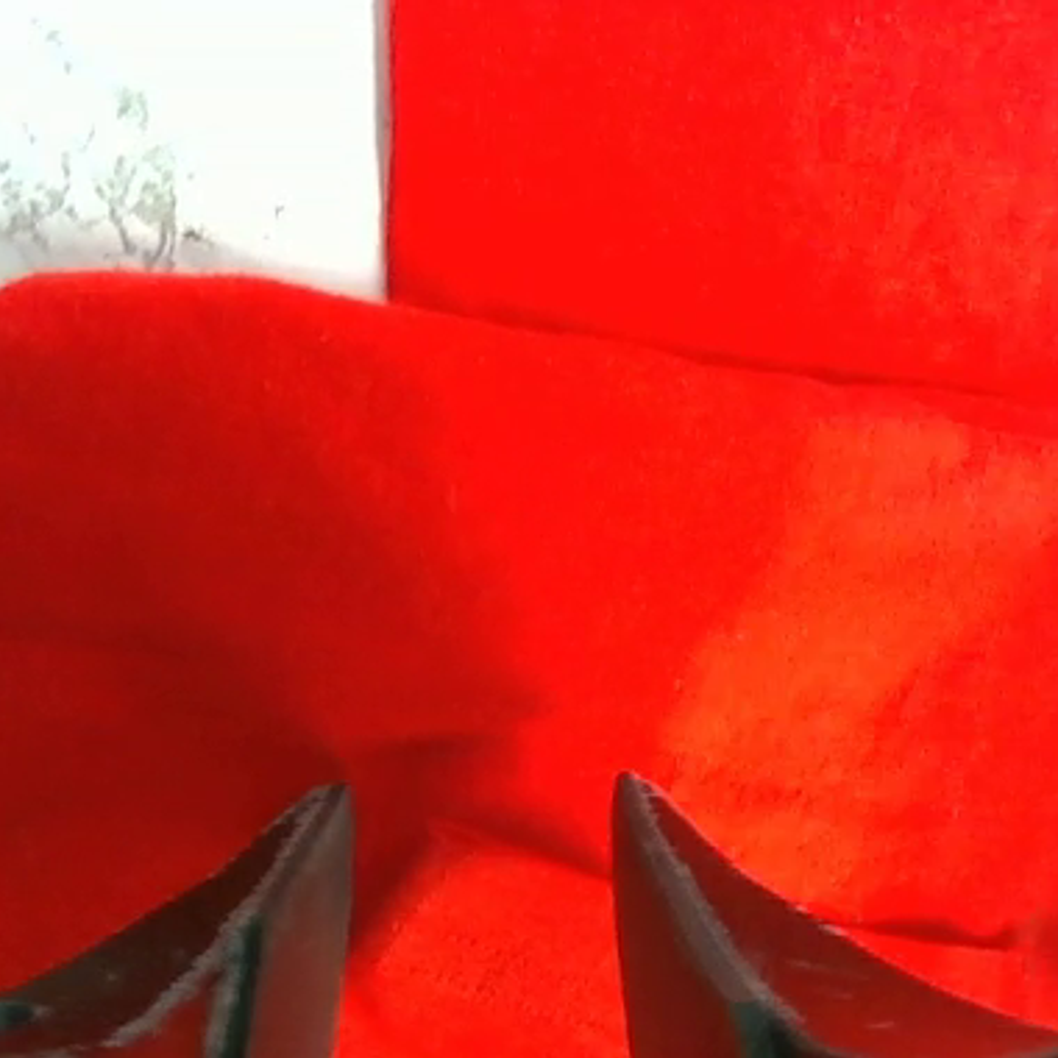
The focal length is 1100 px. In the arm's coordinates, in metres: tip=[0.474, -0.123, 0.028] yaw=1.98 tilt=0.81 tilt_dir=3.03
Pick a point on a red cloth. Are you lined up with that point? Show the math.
Red cloth: at (1003, 680)
Going straight down, the gripper lands at: (457, 796)
Error right in the image ≈ 0.118 m
Error up in the image ≈ 0.004 m
Image right, in the arm's axes = (cos(yaw), sin(yaw)) = (cos(1.98), sin(1.98)) = (-0.398, 0.917)
Image up, in the arm's axes = (-sin(yaw), cos(yaw)) = (-0.917, -0.398)
Move = error right · image right + error up · image up = 0.118 · (-0.398, 0.917) + 0.004 · (-0.917, -0.398) = (-0.051, 0.107) m
Goal = tip + move = (0.474, -0.123) + (-0.051, 0.107) = (0.423, -0.016) m
Distance to move = √((-0.051)² + 0.107²) = 0.119 m
Lined up (within 0.02 m)? 0.119 ≥ 0.02, so no
